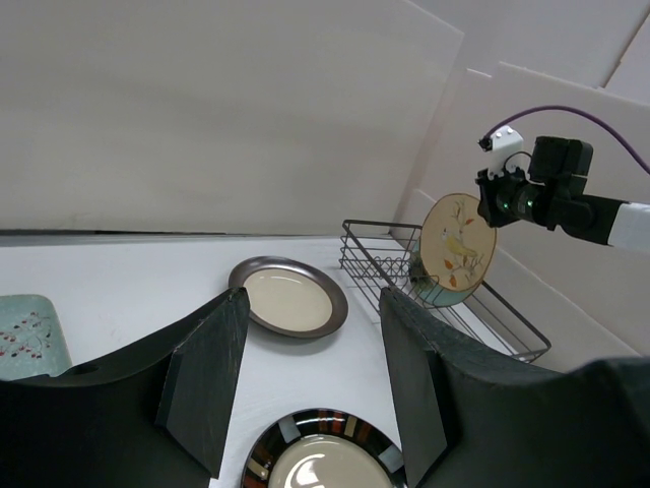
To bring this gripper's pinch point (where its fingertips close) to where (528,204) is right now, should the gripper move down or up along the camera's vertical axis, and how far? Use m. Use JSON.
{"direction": "up", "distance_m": 0.079}

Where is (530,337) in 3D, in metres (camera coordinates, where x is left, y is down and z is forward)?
(-0.452, 0.194, 0.879)

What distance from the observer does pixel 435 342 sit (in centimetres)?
9.0

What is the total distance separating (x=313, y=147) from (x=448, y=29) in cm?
41.0

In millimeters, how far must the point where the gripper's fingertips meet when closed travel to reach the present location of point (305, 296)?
603

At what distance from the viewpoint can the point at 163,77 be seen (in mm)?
645

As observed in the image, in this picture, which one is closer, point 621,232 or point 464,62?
point 621,232

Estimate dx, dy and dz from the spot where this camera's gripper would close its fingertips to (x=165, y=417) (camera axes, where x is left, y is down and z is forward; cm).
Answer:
(2.6, 1.6, -7.4)

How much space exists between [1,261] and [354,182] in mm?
724

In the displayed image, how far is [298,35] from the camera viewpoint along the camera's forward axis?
2.369 feet

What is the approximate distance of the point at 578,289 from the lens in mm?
799

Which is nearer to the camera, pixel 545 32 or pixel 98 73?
pixel 98 73

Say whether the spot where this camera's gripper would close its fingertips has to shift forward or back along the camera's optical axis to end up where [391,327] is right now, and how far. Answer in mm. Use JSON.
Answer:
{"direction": "back", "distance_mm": 24}

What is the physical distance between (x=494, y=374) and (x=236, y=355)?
0.090 metres

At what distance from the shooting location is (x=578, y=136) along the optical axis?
77.8cm

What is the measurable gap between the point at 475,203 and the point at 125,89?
64.1 cm

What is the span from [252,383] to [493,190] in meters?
0.474

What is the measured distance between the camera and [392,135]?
98.8 centimetres

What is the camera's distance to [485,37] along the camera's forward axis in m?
0.931

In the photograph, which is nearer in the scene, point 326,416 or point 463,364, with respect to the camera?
point 463,364

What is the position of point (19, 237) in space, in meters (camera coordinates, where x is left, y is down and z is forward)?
(0.509, -0.021, 0.648)

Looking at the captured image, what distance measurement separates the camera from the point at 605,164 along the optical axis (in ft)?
2.441

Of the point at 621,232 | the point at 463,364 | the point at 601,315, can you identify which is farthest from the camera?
the point at 601,315

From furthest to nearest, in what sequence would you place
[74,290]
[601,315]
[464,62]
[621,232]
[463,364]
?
[464,62] → [601,315] → [74,290] → [621,232] → [463,364]

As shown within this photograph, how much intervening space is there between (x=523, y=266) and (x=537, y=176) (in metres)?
0.395

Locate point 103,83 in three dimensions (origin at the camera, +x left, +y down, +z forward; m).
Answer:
(0.346, -0.255, 0.605)

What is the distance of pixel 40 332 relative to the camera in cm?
50.2
